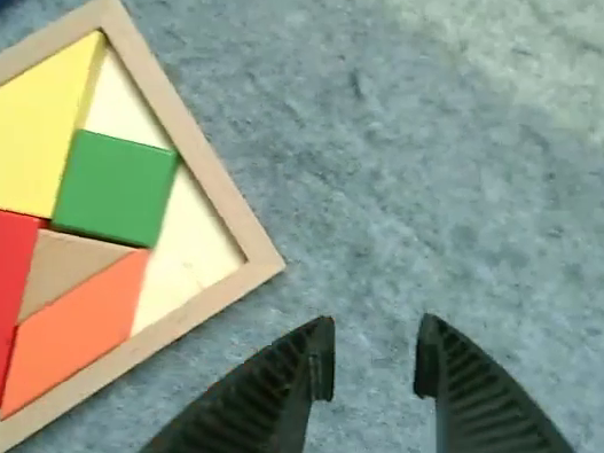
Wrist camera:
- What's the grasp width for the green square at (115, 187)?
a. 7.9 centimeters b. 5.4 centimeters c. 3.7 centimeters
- c
